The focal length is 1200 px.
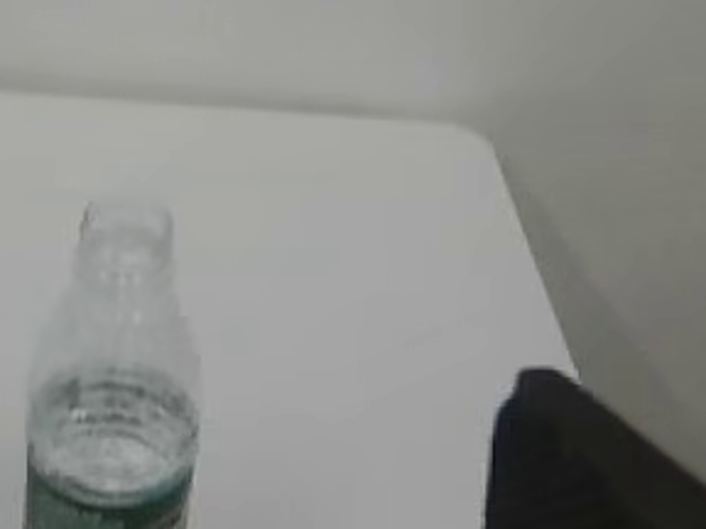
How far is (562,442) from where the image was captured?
0.347 ft

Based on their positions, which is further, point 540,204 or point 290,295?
point 540,204

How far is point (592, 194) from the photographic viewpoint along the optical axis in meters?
0.830

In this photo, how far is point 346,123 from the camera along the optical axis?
76.5 centimetres

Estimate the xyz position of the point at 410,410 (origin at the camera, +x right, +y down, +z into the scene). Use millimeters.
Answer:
(26, 68, 579)

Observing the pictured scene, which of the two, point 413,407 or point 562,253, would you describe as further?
point 562,253

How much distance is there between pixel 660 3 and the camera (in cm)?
73.9

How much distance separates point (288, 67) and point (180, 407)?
0.388 metres

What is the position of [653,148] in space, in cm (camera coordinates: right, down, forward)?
(19.1, -7.6, 80.7)

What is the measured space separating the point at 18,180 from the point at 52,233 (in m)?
0.051

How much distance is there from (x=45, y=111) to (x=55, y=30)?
5.1cm

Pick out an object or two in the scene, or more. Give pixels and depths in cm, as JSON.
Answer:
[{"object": "bottle", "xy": [113, 432], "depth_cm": 39.4}]

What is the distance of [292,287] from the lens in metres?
0.631

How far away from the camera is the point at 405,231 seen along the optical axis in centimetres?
68.9

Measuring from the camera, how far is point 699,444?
997mm

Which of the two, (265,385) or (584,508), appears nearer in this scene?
(584,508)

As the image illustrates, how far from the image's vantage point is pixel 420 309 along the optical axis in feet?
2.092

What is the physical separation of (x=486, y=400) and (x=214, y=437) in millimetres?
134
